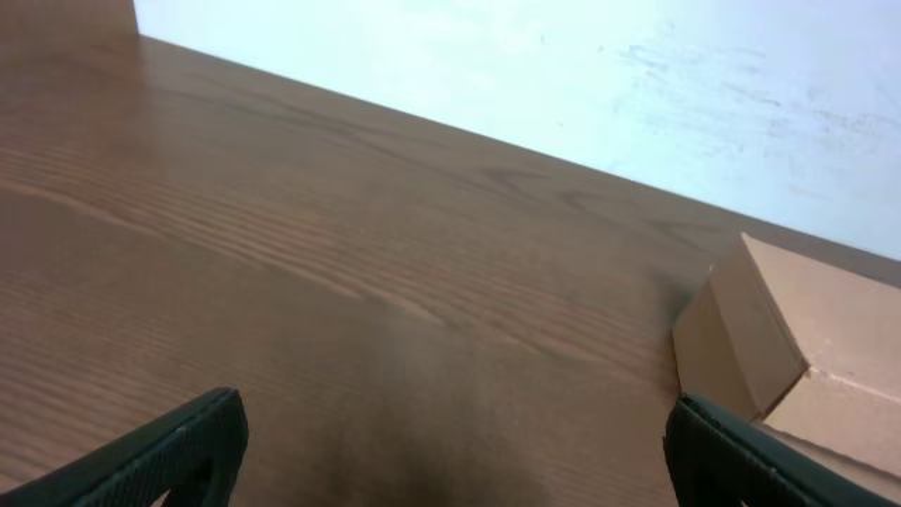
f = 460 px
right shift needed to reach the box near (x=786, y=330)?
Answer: yep
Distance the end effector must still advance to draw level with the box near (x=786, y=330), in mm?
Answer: Estimated 125 mm.
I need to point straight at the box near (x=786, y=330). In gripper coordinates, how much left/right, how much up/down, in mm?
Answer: Move the gripper 174 mm right and 67 mm down.
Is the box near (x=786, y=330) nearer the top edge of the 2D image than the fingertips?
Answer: Yep.
